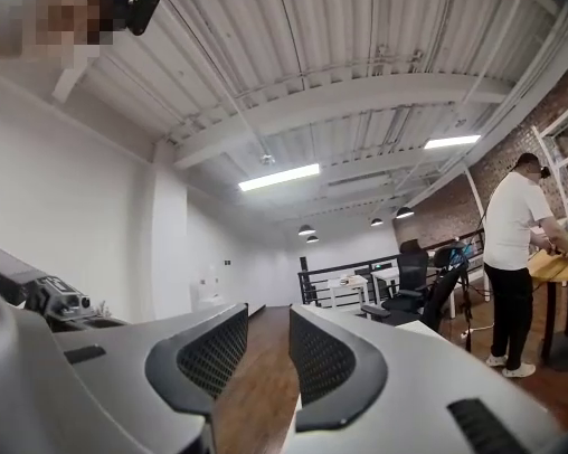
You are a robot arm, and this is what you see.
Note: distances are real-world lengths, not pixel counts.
How far would I have to move to get from the spot at pixel (x=173, y=106) to the spot at pixel (x=367, y=106) in a straight line? roughly 7.3 feet
How far off is the spot at pixel (x=217, y=119) from whoever took this picture? About 5.9 feet from the camera.
Estimate the distance between the camera and the spot at pixel (x=301, y=82). Depth: 5.0 feet.
camera to the spot at pixel (x=173, y=106) distance pls I'd say 4.7 feet.
How far does the spot at pixel (x=343, y=130) lie from the point of view of this shot? The depth is 8.0 feet.
